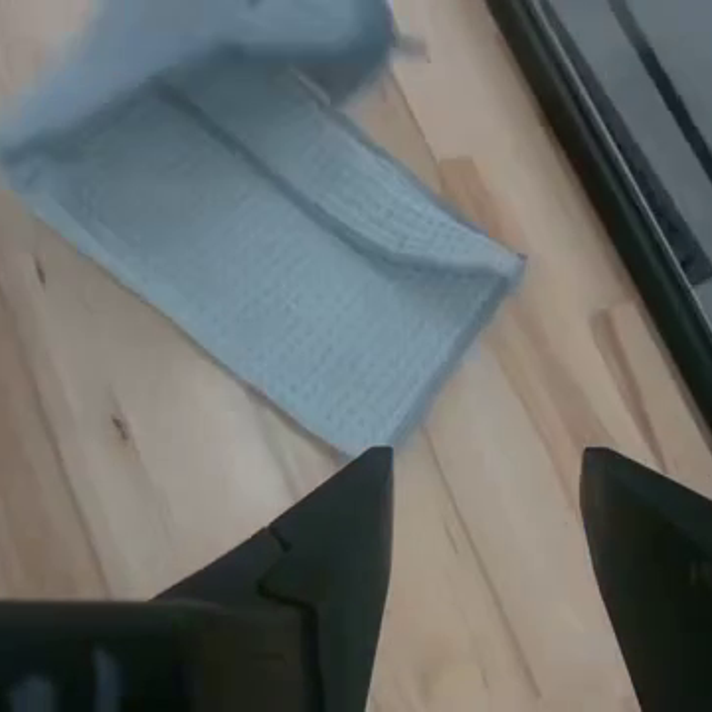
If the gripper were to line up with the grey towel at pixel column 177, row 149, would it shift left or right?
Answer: left
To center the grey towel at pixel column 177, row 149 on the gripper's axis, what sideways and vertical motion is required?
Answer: 0.134 metres left, 0.042 metres up
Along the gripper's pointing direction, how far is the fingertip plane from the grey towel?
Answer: 0.234 metres
